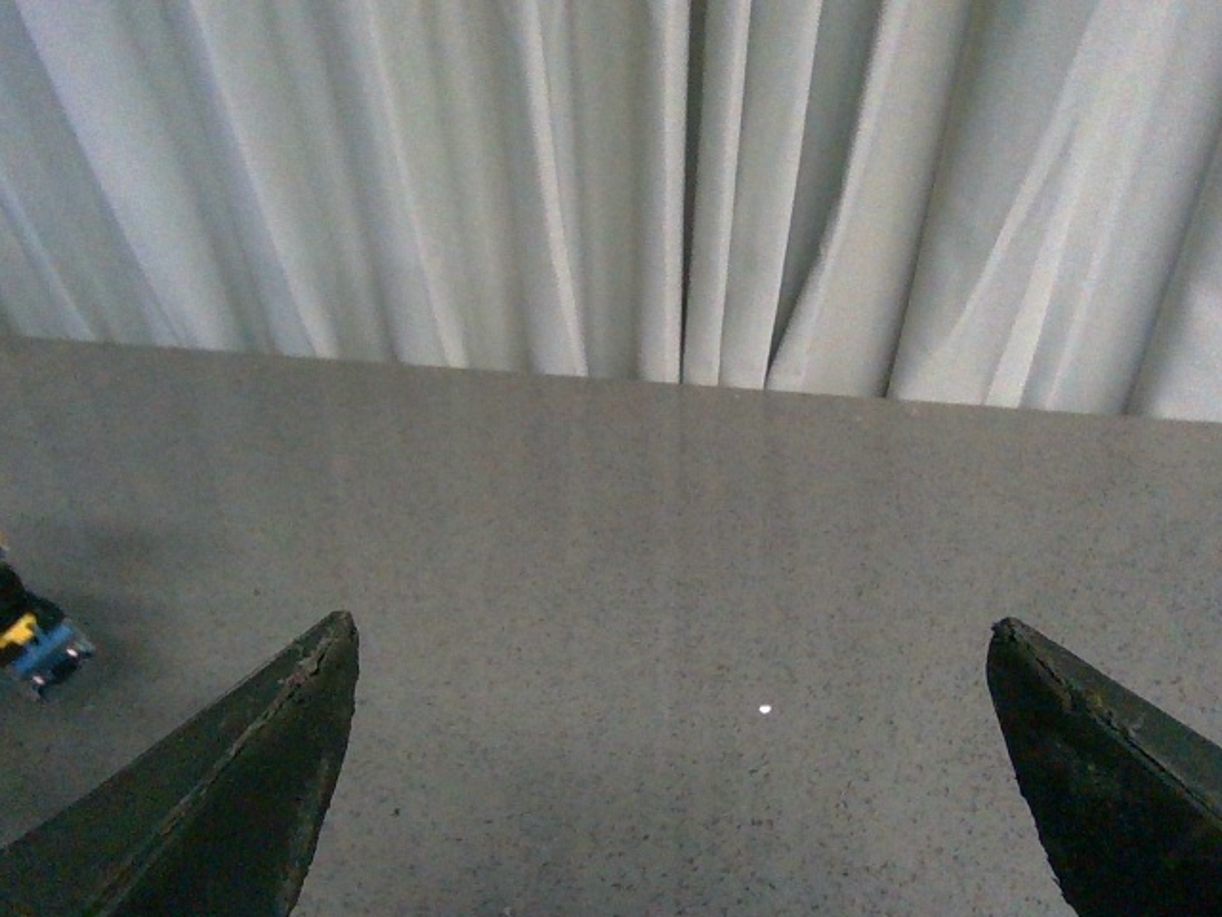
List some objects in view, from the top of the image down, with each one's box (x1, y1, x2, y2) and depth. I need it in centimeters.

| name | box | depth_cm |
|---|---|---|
| white curtain | [0, 0, 1222, 420] | 52.3 |
| black and blue object | [0, 546, 95, 699] | 35.6 |

